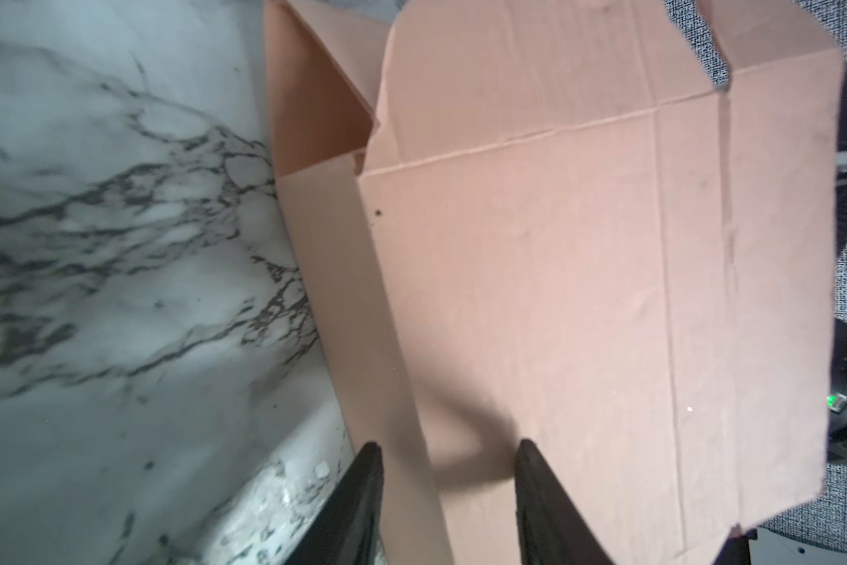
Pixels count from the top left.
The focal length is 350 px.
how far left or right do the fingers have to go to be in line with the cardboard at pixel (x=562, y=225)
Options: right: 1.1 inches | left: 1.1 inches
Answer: right: 1.1 inches
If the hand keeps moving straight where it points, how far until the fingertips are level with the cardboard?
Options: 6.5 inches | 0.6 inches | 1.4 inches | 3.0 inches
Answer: 0.6 inches
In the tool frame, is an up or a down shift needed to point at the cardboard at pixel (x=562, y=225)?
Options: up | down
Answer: up
